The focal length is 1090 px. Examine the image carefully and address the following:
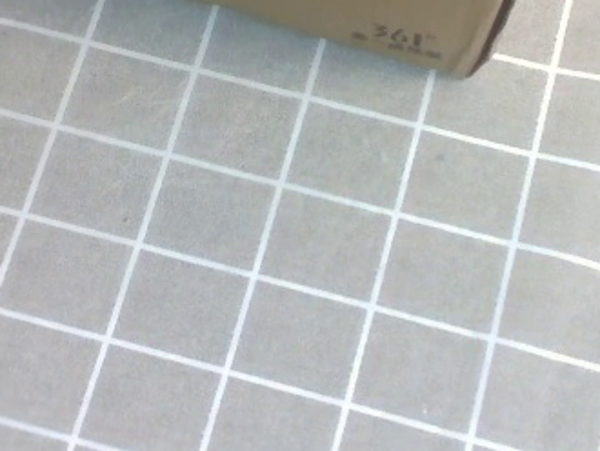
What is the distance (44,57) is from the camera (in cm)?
46.0

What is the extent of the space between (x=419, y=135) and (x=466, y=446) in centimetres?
12.5

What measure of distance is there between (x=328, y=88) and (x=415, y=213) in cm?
6.5

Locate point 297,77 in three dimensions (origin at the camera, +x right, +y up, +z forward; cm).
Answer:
(-0.1, 6.2, 45.7)

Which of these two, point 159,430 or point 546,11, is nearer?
point 159,430

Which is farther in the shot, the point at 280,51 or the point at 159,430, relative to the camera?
the point at 280,51

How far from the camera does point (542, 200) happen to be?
0.442 meters

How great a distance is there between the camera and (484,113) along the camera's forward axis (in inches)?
17.79

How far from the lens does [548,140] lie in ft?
1.471

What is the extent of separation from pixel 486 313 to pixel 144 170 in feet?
0.489

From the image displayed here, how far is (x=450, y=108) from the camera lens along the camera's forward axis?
0.453 meters

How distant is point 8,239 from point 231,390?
0.109 metres

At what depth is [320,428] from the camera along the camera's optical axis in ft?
1.377

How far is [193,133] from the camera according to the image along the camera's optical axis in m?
0.451

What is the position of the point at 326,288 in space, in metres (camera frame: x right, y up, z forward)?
(0.010, -0.025, 0.434)

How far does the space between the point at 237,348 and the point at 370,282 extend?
58 millimetres

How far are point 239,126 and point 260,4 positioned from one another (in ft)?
0.167

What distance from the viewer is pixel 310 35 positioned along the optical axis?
45.9 centimetres

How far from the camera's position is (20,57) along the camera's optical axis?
0.460 m

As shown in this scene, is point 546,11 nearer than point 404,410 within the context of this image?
No

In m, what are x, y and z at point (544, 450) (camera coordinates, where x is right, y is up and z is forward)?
(0.092, -0.084, 0.417)
